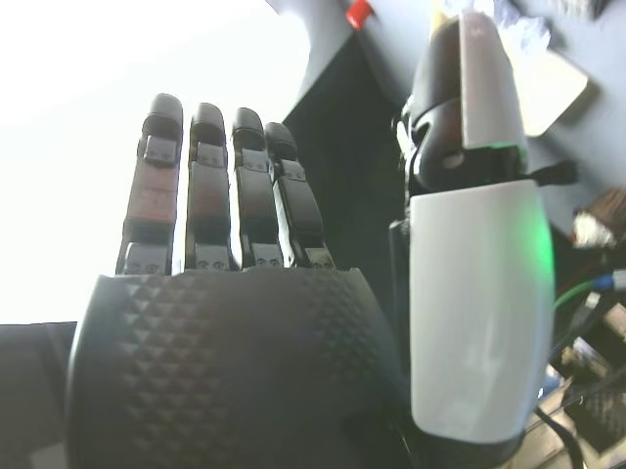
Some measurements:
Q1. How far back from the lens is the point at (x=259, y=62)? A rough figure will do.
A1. About 20 in.

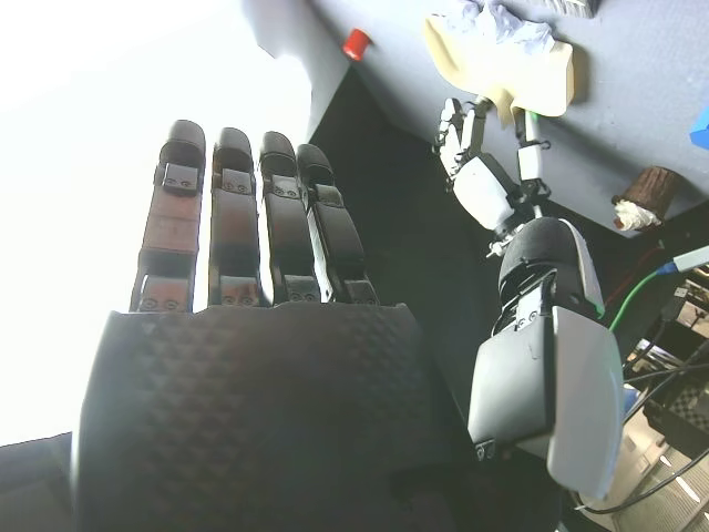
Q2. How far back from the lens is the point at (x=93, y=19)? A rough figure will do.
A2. About 14 in.

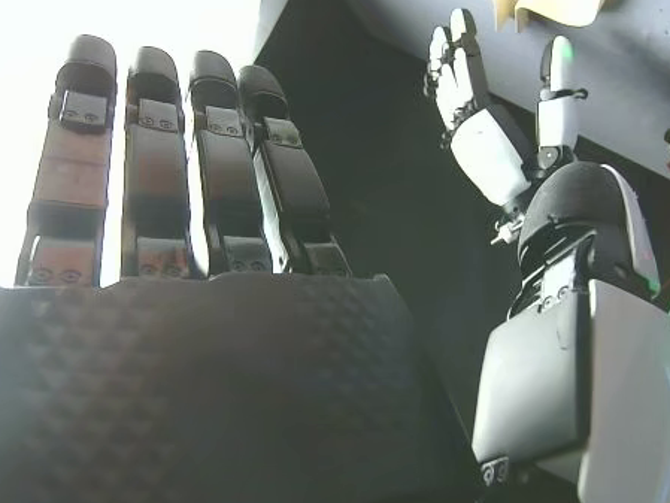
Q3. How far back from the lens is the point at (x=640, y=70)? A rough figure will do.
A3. About 18 in.

